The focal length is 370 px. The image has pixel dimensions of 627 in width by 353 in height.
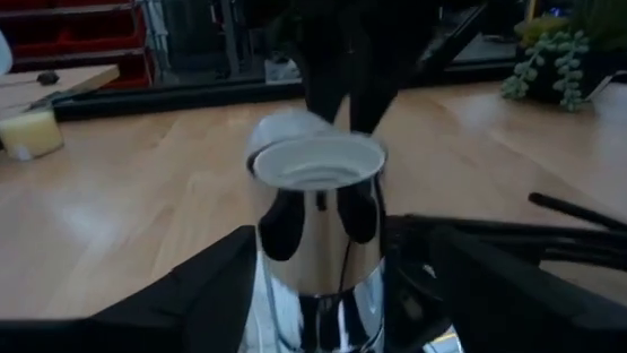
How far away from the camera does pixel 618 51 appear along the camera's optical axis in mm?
355

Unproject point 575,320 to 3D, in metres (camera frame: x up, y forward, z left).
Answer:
(-0.022, 0.057, -0.041)

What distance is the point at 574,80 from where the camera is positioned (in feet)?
1.189

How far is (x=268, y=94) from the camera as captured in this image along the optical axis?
46.0 centimetres

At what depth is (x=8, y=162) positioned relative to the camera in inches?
13.43

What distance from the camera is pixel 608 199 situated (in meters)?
0.234

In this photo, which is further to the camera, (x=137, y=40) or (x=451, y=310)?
(x=137, y=40)

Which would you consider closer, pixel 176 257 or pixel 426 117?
pixel 176 257

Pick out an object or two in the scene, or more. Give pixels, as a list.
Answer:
- silver lamp (319, 242)

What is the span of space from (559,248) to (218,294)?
0.168 meters

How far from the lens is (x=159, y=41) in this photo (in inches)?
86.75

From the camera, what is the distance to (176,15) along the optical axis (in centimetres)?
223.3

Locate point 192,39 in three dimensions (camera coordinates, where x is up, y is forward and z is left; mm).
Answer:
(869, 2301, 765)

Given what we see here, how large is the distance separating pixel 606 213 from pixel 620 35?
231mm

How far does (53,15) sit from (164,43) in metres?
0.567

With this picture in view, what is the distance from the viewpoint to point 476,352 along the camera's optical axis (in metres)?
0.083

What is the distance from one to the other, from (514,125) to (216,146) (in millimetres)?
289

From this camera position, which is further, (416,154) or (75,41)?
(75,41)
